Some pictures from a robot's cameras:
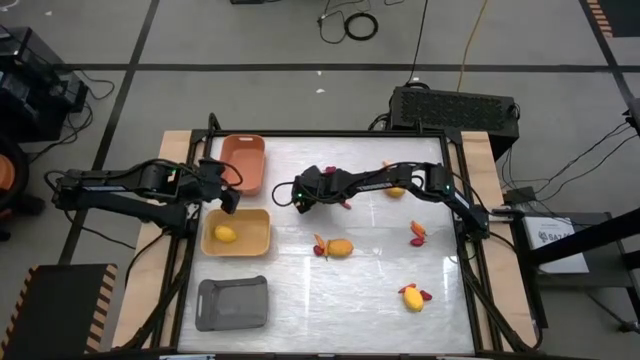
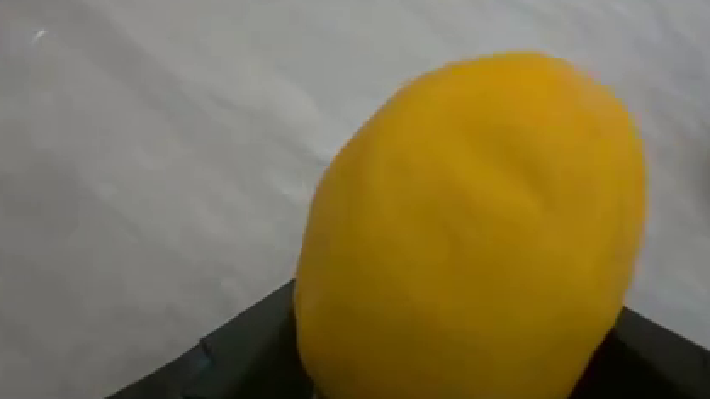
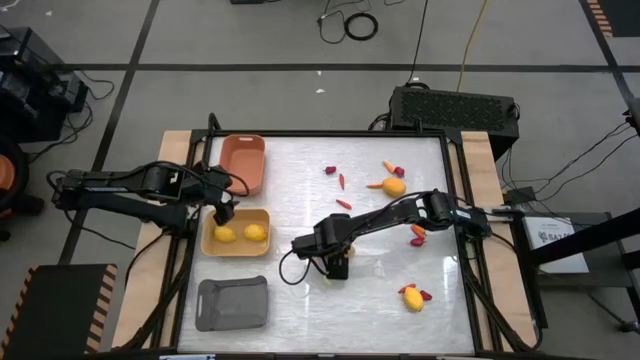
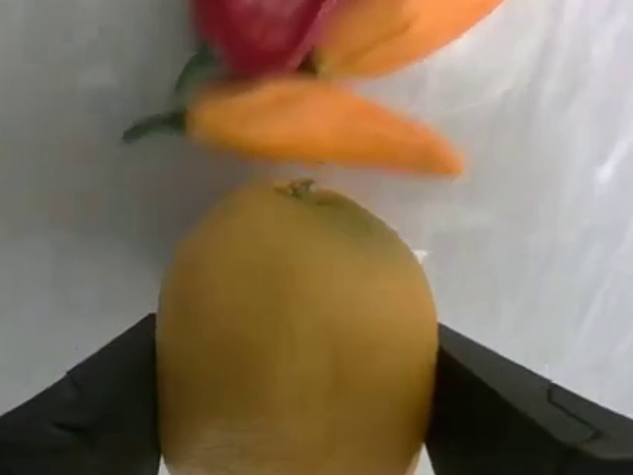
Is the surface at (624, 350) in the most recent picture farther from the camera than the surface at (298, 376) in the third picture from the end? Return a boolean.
True
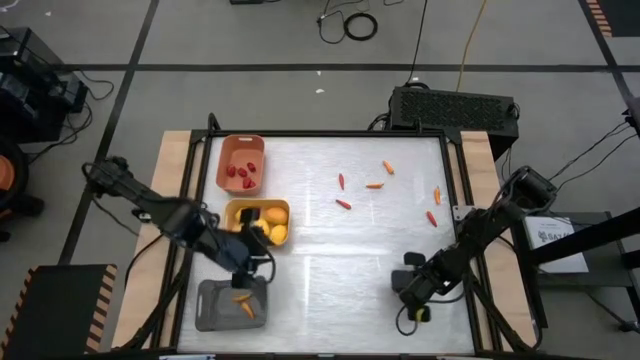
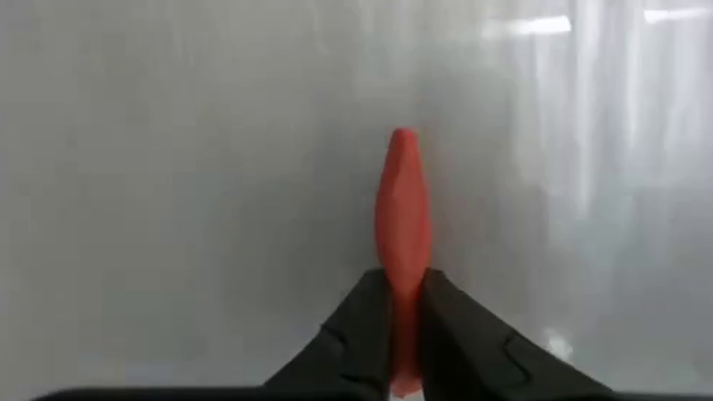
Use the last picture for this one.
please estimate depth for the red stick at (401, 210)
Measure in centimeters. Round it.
About 10 centimeters
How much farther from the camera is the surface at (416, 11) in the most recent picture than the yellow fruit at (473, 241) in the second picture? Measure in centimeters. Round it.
4 centimeters
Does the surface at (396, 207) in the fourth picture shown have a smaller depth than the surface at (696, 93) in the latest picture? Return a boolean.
False
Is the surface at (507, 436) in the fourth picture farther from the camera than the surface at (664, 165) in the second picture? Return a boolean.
False
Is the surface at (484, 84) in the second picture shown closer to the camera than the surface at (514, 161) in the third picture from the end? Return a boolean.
True
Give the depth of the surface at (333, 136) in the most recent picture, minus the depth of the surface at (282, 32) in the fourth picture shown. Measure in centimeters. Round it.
3 centimeters
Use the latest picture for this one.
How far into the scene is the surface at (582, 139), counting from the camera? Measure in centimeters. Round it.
About 10 centimeters
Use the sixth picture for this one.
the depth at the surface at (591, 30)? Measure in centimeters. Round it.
About 10 centimeters
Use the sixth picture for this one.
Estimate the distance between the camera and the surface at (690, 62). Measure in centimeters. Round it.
About 9 centimeters
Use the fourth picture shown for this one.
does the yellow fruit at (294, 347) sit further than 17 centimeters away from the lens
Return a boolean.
False
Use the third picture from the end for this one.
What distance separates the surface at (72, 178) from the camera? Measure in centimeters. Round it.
About 10 centimeters
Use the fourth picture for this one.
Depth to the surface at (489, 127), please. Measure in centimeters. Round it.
About 12 centimeters
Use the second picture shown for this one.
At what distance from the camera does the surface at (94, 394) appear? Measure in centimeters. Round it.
About 11 centimeters
